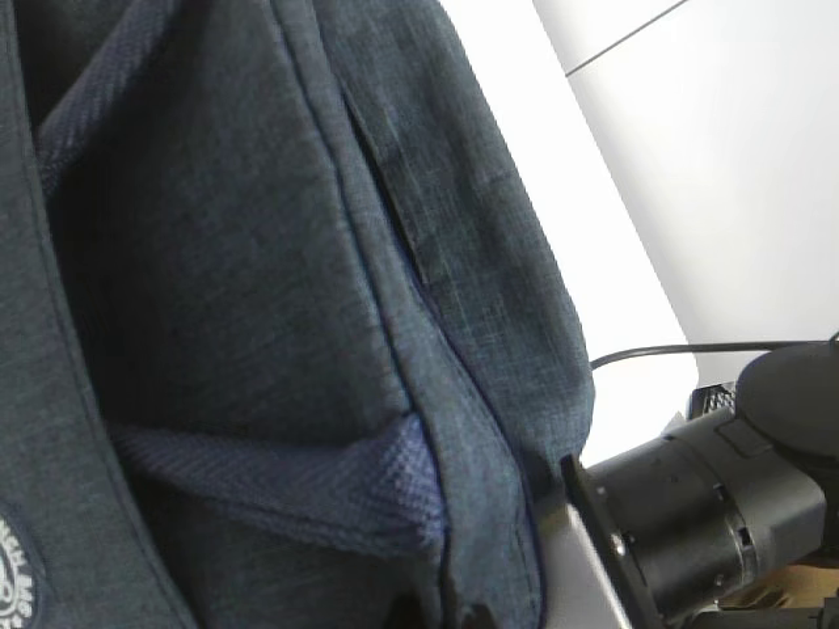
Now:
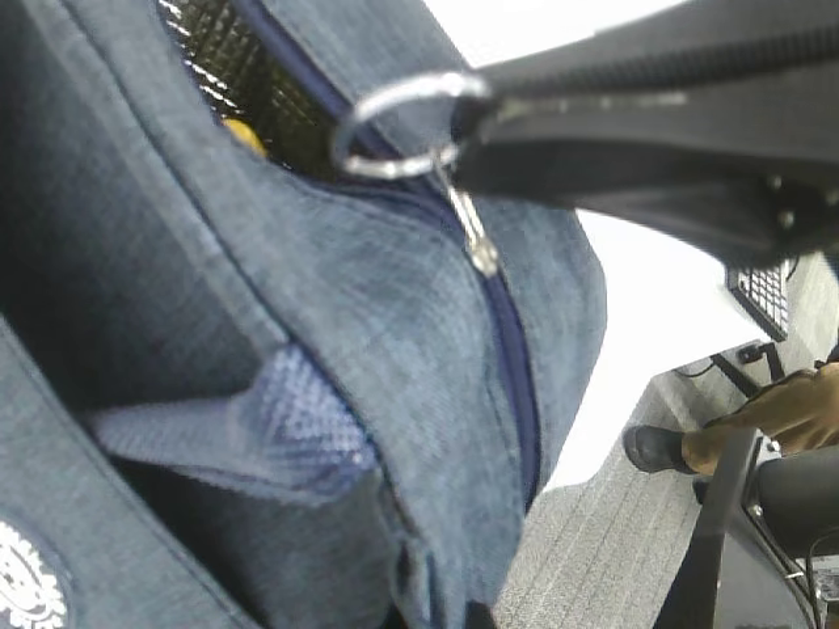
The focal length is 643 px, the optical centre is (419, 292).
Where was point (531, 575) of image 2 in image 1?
out of view
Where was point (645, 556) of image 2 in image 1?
out of view
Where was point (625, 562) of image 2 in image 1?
out of view
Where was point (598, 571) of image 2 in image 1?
out of view
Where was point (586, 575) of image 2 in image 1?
out of view
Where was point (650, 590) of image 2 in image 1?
out of view
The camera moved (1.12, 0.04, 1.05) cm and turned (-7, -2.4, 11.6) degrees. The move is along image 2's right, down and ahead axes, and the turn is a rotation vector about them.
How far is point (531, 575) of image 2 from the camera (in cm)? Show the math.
Match in image 1: out of view, so can't triangulate
Depth ≈ 121.3 cm
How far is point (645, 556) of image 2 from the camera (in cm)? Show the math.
Match in image 1: out of view, so can't triangulate
Depth ≈ 140.9 cm
